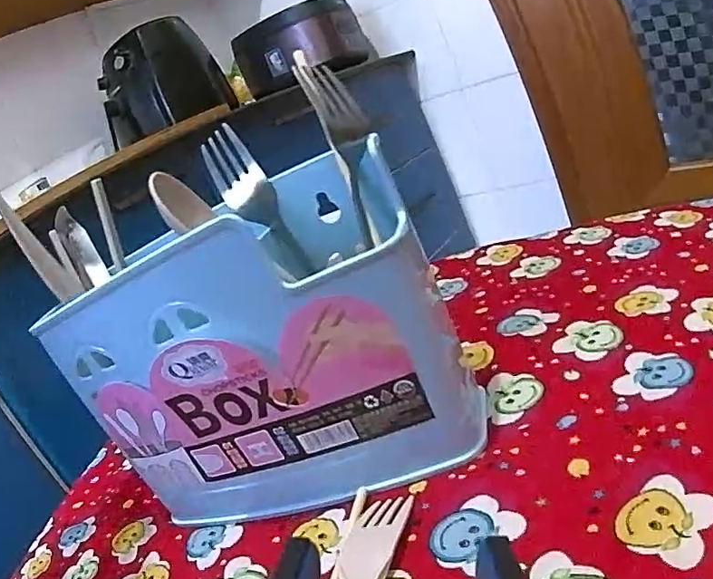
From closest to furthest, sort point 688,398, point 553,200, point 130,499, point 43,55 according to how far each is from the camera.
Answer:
point 688,398 < point 130,499 < point 43,55 < point 553,200

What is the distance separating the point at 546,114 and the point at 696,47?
42.4cm

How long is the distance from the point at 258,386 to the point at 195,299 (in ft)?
0.151

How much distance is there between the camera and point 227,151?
0.881ft

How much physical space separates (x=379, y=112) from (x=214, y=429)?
3.895ft

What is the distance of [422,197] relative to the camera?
1421 millimetres

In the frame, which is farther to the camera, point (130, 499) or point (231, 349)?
point (130, 499)

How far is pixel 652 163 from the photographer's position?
3.982ft

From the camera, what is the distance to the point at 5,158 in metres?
1.084

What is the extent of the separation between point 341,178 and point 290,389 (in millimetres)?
99

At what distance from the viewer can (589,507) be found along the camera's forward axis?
18.1 centimetres

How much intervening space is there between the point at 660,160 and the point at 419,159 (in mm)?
614

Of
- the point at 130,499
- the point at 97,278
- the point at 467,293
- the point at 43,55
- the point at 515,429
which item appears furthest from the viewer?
the point at 43,55

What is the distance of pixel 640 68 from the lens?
3.685ft

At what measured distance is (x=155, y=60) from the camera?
104.1 cm

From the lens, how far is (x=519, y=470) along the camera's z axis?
216 millimetres

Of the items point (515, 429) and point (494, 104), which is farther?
point (494, 104)

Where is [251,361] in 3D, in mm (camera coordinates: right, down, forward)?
(-43, 29, 224)

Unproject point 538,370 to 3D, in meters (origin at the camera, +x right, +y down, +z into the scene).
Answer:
(0.094, 0.040, 0.274)

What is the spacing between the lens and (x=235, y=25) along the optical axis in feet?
5.361

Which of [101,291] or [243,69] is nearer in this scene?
[101,291]

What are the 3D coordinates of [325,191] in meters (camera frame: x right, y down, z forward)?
(-0.015, -0.047, 0.260)

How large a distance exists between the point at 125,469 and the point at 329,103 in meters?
0.320
